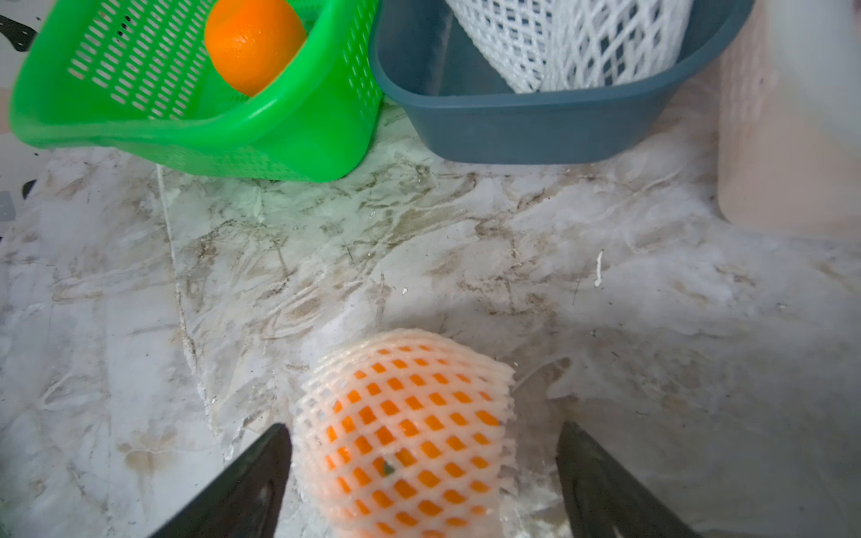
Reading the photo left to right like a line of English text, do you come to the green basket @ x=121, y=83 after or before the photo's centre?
before
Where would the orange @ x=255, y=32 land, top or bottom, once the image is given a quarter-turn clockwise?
top
